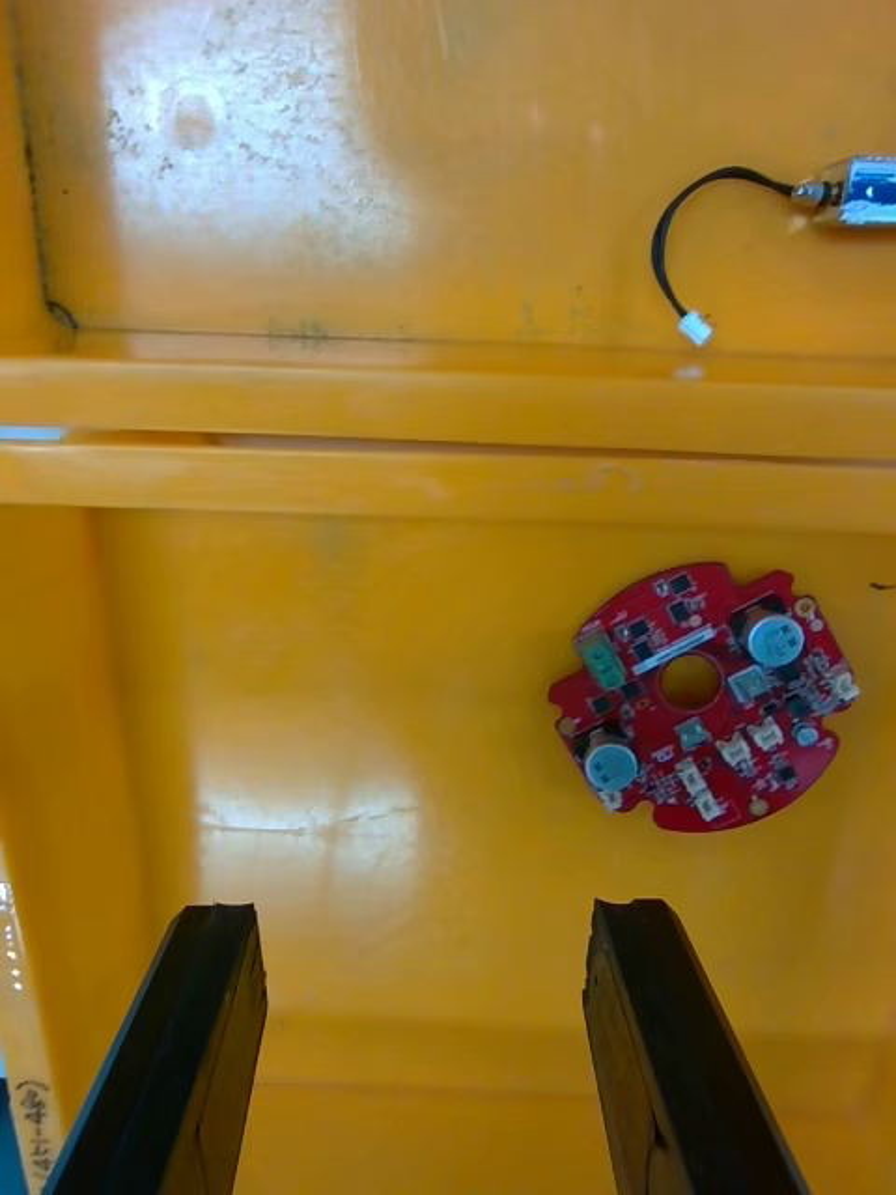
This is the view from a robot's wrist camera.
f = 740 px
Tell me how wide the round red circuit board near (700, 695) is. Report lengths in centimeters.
9.0 centimetres
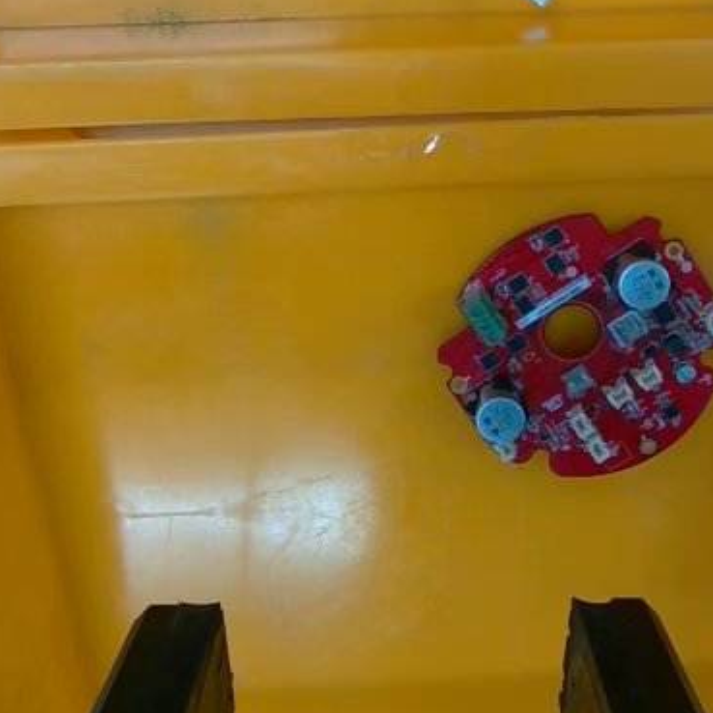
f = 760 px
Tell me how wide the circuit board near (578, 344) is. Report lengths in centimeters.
8.9 centimetres
